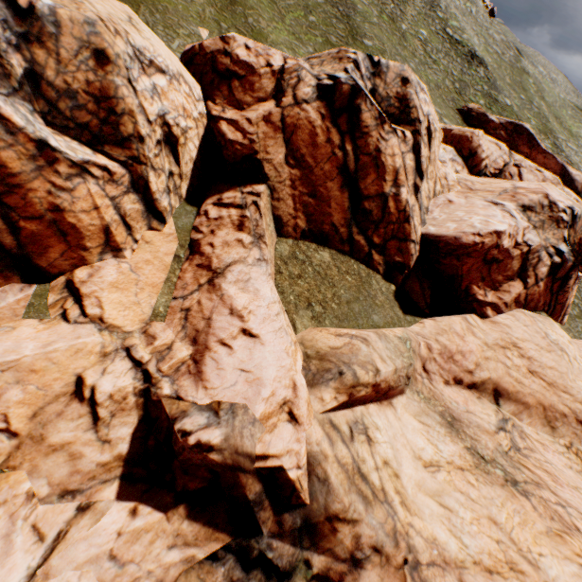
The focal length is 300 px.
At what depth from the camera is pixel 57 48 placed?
32.7 feet

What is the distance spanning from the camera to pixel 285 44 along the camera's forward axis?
84.5 ft

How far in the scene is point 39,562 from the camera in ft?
24.4

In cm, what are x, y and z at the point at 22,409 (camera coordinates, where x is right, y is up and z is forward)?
(-801, -353, 899)

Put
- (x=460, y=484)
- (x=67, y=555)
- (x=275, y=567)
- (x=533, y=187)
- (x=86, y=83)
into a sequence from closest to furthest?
(x=67, y=555) < (x=275, y=567) < (x=86, y=83) < (x=460, y=484) < (x=533, y=187)

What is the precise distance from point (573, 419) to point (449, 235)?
38.5 feet

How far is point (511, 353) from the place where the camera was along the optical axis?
1684 cm

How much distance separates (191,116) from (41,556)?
54.1 feet

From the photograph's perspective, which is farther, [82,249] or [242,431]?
[82,249]

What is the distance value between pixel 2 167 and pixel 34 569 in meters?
10.9

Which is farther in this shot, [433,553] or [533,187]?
[533,187]

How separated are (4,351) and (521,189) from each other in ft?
99.2

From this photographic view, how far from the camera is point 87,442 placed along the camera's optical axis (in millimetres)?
9451

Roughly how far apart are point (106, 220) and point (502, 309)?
21912mm

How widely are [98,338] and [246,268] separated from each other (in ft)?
20.7

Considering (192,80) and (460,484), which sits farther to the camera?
(192,80)

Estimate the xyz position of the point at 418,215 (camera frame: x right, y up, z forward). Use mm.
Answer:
(8141, 4822, 19362)

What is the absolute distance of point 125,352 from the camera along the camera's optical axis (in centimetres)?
1071

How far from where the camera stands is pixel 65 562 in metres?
7.50

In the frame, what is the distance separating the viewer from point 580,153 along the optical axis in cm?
4357

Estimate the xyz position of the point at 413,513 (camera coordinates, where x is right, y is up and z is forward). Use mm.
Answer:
(4131, -7544, 10199)

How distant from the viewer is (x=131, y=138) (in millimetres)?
11531

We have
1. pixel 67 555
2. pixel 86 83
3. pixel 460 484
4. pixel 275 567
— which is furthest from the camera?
pixel 460 484
